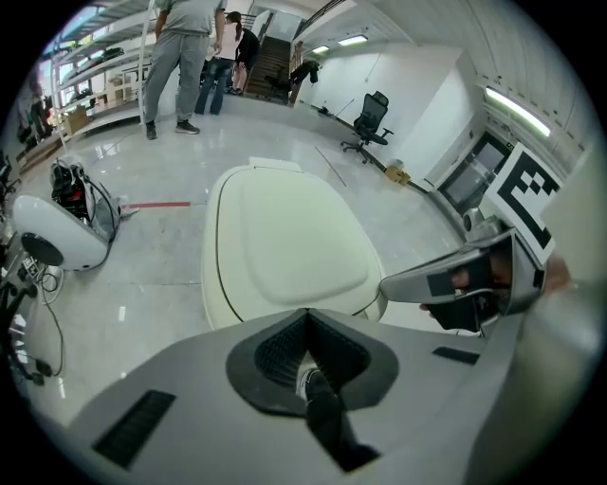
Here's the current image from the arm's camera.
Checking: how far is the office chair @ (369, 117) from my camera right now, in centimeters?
I'd estimate 176.9 centimeters.

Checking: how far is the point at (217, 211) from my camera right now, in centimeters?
I'd estimate 14.0 centimeters.

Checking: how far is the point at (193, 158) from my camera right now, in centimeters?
I'd estimate 78.0 centimeters.

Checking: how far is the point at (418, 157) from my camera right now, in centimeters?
I'd estimate 207.6 centimeters.

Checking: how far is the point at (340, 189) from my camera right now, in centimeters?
I'd estimate 113.5 centimeters.

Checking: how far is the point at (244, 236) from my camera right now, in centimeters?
I'd estimate 13.1 centimeters.

